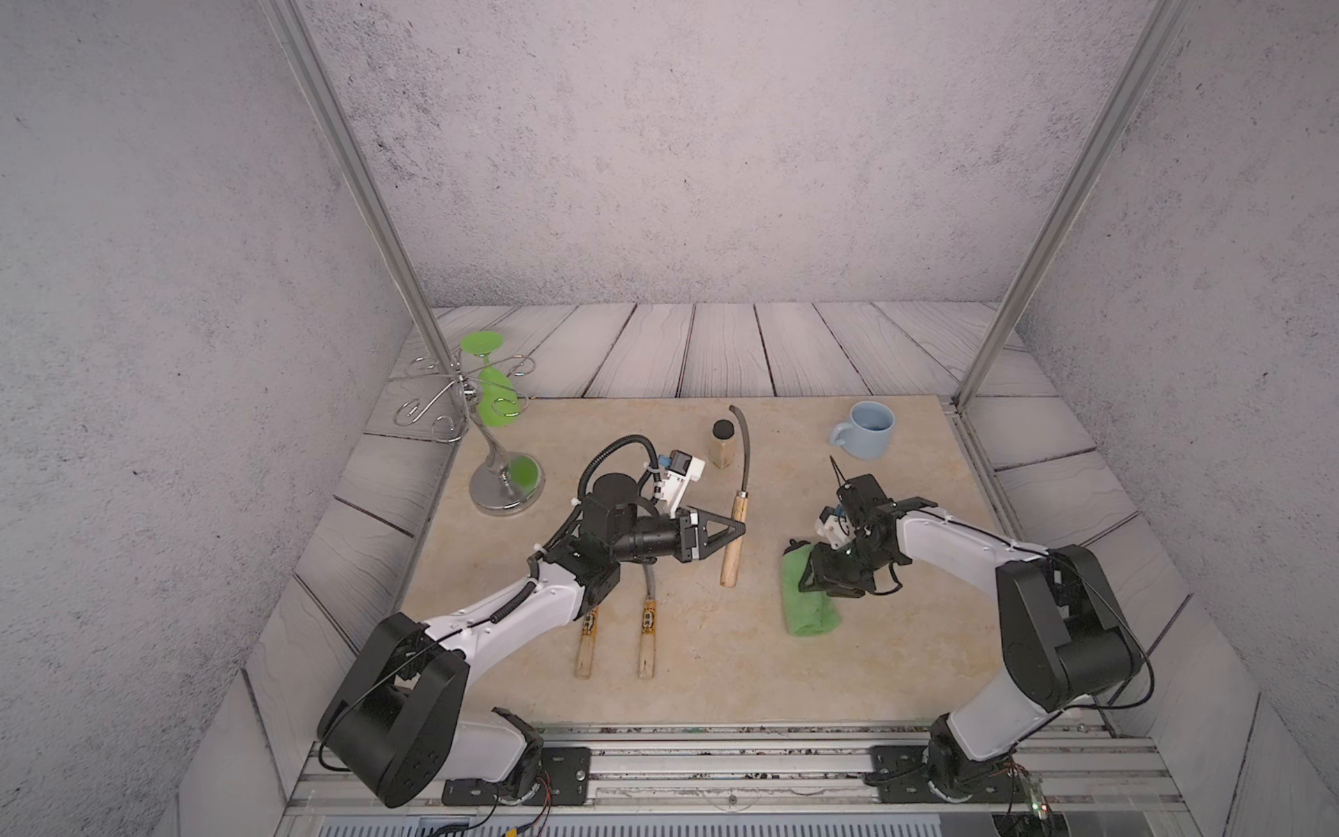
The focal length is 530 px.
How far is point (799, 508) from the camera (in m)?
1.06
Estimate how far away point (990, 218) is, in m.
0.94
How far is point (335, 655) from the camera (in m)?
0.82
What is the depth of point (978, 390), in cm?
121.6
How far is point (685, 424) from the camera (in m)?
1.20
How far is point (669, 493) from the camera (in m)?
0.72
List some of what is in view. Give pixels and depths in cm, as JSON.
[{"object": "aluminium rail frame", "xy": [680, 775], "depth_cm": 75.7}, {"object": "silver metal glass rack", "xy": [503, 483], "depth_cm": 107.0}, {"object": "small jar black lid", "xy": [721, 435], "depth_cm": 105.1}]
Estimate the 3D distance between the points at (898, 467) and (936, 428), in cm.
16.3
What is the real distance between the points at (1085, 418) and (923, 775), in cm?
63.7
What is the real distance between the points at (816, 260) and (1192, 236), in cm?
53.0
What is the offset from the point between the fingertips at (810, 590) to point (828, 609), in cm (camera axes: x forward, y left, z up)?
-2.1, -2.5, -2.6
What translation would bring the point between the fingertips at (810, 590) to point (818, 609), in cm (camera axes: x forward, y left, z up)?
-5.4, -0.1, -1.5
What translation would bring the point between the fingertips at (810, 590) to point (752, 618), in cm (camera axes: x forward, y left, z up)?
-0.1, 9.8, -4.7
